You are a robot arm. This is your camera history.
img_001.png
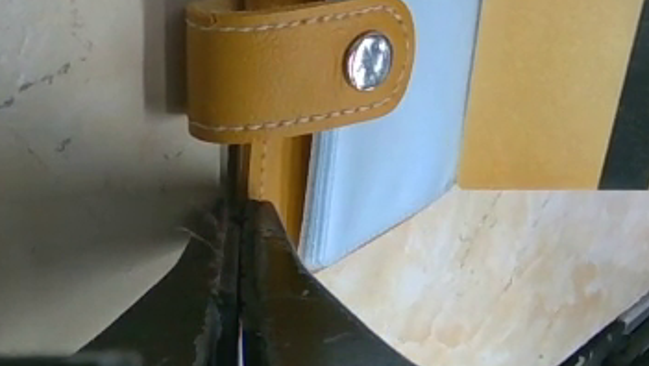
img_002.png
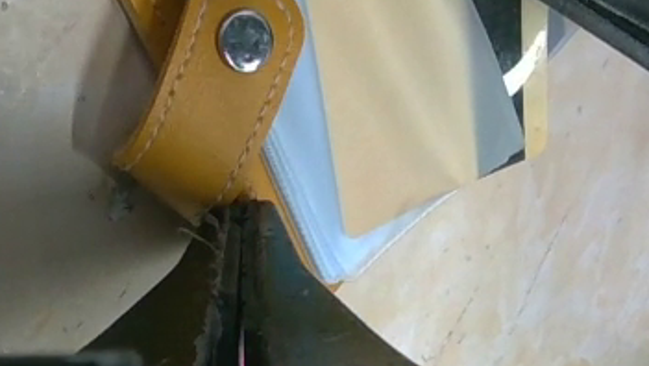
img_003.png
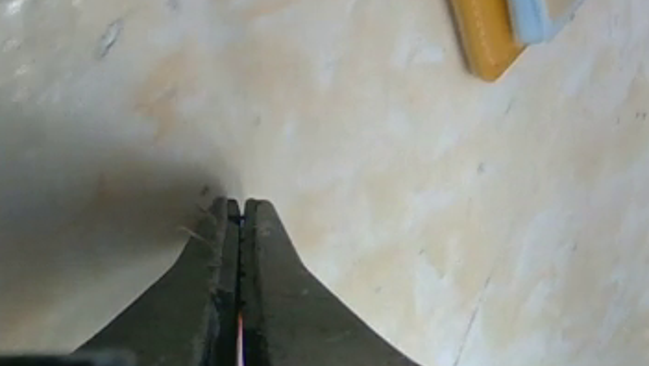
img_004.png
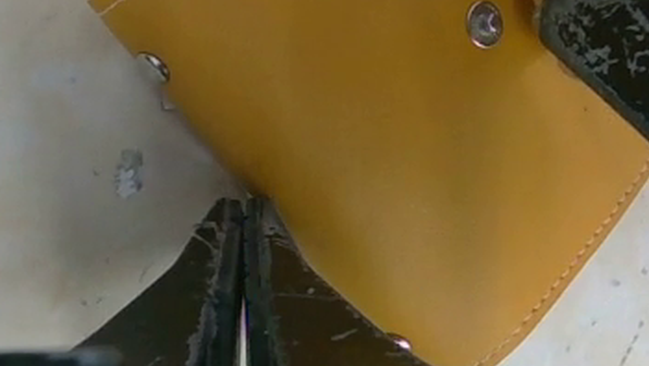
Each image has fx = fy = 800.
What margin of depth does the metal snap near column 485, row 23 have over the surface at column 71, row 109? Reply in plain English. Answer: Around 2.2 cm deeper.
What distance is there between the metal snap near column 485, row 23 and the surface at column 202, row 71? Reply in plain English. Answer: Best guess: 5.8 cm.
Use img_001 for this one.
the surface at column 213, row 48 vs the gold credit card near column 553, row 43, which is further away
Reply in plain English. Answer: The gold credit card near column 553, row 43 is further.
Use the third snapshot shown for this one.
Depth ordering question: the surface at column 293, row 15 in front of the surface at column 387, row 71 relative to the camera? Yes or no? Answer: Yes.
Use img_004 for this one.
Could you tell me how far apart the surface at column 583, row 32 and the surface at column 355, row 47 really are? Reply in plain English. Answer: About 4.1 cm apart.
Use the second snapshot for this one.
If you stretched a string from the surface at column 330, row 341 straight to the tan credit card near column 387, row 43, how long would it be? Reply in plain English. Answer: About 8.0 cm apart.
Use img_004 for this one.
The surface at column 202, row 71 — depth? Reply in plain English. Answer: Roughly 13.9 cm.
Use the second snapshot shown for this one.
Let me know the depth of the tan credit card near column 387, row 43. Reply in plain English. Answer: 15.3 cm or so.
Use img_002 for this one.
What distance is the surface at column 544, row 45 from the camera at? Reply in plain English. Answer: I'd estimate 18.2 cm.
